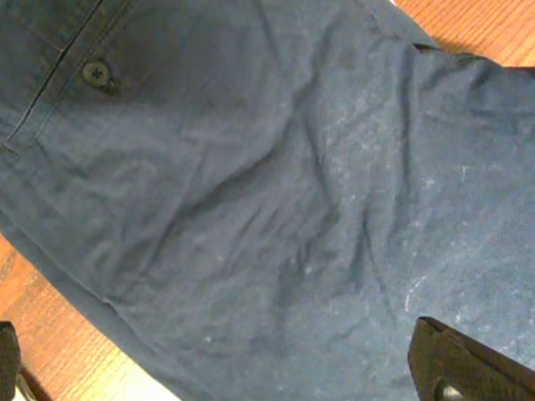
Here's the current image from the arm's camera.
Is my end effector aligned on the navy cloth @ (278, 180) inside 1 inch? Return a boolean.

False

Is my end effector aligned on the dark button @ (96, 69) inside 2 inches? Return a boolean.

False

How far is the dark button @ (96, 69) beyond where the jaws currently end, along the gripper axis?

7.0 inches.

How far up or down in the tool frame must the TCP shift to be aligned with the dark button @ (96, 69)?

1.9 inches up.

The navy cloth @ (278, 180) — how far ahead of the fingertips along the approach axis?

6.4 inches.

